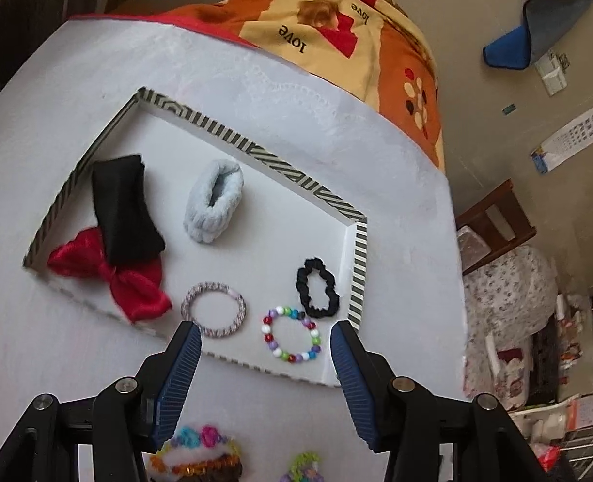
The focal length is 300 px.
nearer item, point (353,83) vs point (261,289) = Point (261,289)
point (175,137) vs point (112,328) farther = Point (175,137)
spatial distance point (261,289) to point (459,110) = 80.7 cm
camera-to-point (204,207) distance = 24.9 cm
